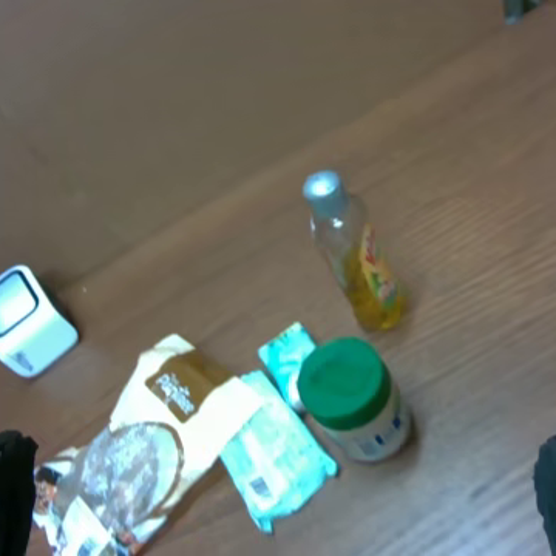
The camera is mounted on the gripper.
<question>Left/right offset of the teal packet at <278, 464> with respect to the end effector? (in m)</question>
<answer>Left: 0.016 meters.</answer>
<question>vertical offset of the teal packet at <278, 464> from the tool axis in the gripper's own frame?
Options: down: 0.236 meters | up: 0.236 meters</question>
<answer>down: 0.236 meters</answer>
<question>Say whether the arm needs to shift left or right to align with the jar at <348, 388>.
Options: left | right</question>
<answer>right</answer>
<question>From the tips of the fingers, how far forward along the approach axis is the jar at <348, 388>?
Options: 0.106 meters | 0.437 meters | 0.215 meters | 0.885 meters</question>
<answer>0.215 meters</answer>
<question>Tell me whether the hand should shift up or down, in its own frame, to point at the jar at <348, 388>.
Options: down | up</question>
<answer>down</answer>
